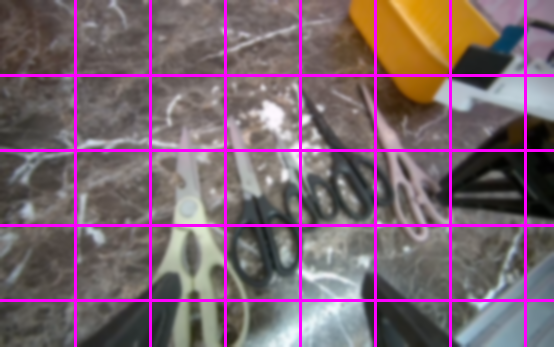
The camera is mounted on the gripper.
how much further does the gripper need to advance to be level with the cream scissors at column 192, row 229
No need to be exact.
Approximately 7 cm
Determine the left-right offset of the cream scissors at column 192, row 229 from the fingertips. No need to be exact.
Left by 7 cm
